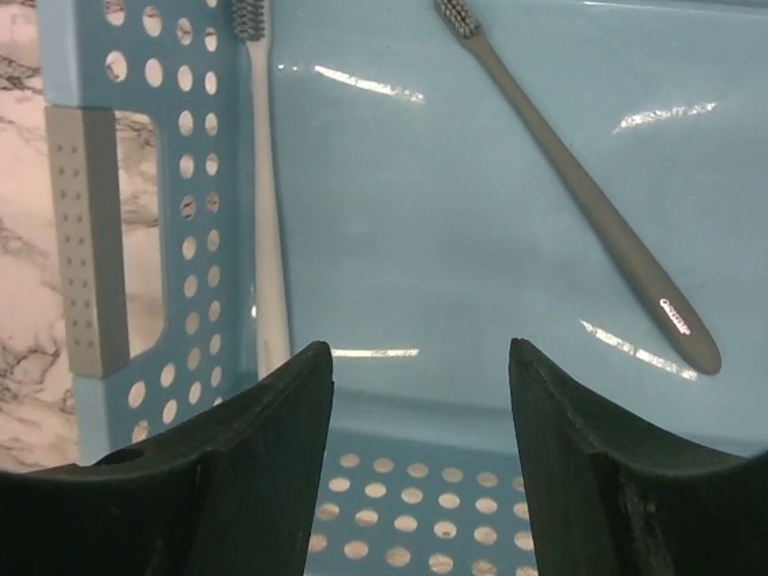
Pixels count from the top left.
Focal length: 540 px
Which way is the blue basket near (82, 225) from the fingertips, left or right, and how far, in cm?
9.5 left
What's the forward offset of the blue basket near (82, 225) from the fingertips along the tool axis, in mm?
28
